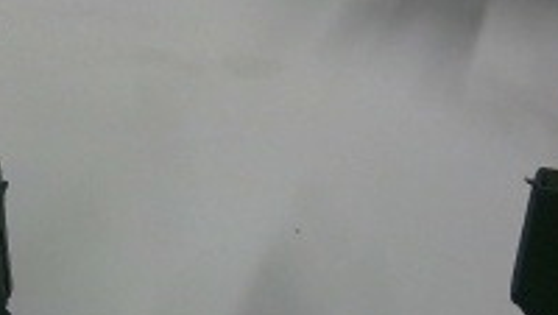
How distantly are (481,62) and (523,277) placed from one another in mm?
188

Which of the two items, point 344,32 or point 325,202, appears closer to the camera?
point 325,202

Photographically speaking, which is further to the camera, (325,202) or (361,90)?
(361,90)

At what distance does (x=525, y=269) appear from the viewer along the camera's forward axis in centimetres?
9.3

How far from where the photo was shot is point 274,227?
177 millimetres

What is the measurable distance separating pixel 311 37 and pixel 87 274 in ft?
0.44

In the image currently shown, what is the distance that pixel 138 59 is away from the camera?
202mm

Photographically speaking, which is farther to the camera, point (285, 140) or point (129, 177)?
point (285, 140)

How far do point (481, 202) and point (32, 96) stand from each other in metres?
0.15

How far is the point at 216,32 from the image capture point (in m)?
0.22

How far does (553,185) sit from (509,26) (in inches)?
8.83

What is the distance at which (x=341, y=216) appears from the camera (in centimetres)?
18.8

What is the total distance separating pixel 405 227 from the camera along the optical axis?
0.19m

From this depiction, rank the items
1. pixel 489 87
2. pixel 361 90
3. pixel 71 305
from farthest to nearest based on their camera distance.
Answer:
pixel 489 87
pixel 361 90
pixel 71 305

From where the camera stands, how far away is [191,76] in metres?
0.20

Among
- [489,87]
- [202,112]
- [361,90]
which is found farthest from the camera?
[489,87]

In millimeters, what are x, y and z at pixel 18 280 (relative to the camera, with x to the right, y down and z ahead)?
(-64, 30, 141)

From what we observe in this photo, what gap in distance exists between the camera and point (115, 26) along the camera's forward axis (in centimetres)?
21.0

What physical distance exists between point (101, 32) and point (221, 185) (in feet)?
0.24

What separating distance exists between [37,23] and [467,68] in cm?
17.1

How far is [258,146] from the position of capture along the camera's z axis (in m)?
0.20

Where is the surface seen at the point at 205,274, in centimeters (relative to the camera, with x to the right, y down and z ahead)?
(-2.0, 3.1, 15.9)

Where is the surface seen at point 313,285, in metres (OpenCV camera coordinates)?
(0.009, 0.036, 0.168)
